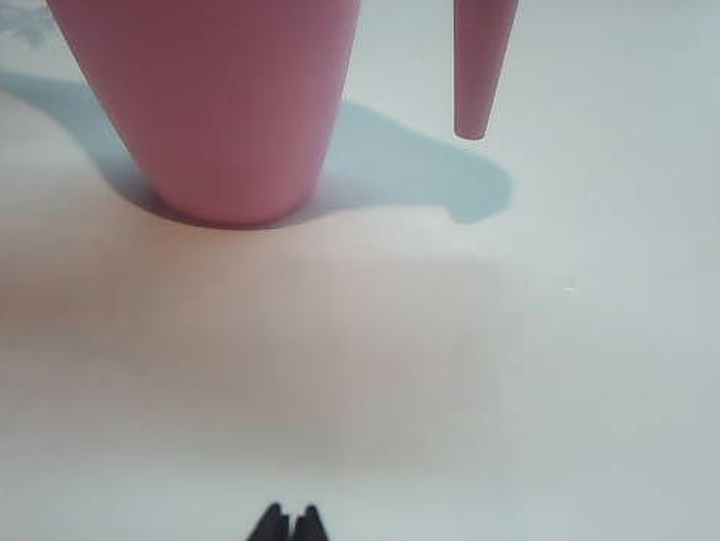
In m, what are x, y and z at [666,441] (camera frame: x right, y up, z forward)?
(0.103, -0.057, 0.239)

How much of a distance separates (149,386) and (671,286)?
21.4 centimetres

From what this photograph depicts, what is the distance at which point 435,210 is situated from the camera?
0.34 meters

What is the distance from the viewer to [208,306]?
29.3cm

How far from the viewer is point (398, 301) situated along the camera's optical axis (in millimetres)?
293

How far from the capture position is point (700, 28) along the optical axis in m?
0.49

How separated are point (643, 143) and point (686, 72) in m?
0.10

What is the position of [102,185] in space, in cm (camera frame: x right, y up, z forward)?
(-13.2, 4.4, 36.3)

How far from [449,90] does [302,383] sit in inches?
9.56

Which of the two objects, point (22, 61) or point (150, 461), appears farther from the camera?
point (22, 61)

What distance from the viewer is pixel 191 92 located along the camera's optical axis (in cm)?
26.1

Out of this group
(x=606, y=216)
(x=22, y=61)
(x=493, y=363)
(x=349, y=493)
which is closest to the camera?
(x=349, y=493)

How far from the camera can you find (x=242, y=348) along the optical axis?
0.28 metres

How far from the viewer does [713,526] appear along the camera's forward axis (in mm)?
216

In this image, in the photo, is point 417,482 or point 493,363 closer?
point 417,482

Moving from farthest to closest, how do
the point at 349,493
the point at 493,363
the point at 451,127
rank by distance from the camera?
the point at 451,127, the point at 493,363, the point at 349,493

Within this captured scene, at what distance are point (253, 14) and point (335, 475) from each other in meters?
0.16

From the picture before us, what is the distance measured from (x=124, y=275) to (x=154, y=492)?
0.11 m

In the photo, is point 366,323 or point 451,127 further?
point 451,127

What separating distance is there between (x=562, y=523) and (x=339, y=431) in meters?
0.08

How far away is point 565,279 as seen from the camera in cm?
30.0

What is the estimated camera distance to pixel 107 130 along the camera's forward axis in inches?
15.92

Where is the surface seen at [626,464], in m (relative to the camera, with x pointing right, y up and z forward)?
(0.087, -0.063, 0.233)
